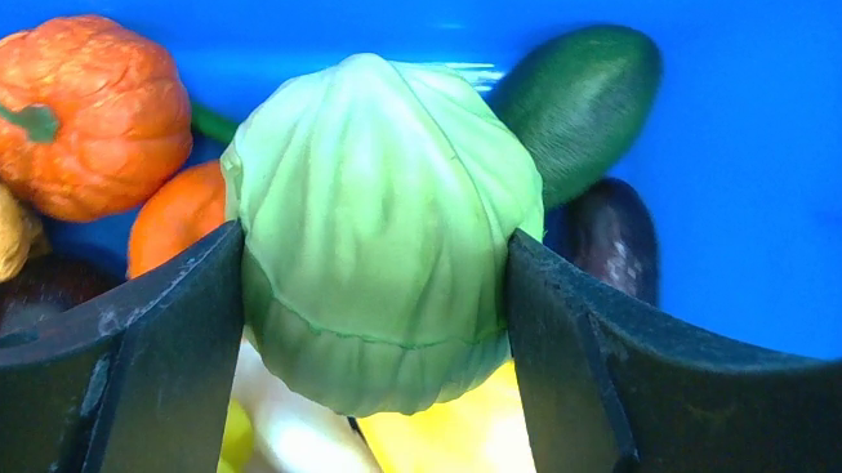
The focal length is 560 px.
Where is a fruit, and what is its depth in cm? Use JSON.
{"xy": [573, 98], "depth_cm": 20.3}
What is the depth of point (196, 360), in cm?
8.4
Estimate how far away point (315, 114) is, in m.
0.125
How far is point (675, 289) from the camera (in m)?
0.218
